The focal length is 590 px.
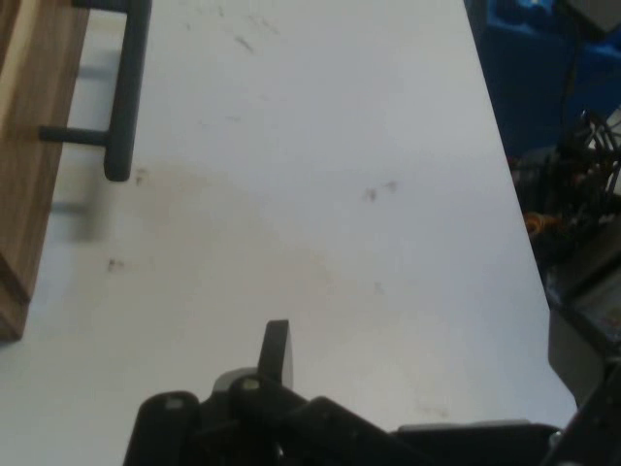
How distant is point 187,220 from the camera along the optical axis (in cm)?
43.4

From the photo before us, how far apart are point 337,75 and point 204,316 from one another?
26.0 cm

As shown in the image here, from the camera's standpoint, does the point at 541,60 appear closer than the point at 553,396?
No

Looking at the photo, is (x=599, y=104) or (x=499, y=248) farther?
(x=599, y=104)

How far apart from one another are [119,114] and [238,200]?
108mm

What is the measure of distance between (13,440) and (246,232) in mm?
198

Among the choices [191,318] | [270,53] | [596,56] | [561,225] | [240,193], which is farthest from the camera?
[596,56]

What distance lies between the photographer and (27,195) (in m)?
0.36

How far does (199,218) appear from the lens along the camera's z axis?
0.44 m

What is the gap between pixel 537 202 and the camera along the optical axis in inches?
32.89

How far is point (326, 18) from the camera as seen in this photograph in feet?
1.86

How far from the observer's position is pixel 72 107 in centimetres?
46.4

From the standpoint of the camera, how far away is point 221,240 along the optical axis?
431mm

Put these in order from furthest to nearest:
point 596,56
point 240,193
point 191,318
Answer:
point 596,56
point 240,193
point 191,318

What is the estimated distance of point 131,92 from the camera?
1.310 ft

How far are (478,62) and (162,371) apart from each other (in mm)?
415

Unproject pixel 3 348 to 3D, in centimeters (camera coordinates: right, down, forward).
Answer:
(-19.1, 7.2, 36.8)

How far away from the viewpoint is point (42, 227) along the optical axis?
1.307ft

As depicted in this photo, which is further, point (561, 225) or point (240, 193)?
point (561, 225)

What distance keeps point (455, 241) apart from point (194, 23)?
0.988 feet

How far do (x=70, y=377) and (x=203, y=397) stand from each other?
0.270 ft

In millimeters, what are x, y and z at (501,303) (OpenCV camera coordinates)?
(144, 54, 448)

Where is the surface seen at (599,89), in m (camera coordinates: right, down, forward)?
(0.526, -0.261, 1.082)
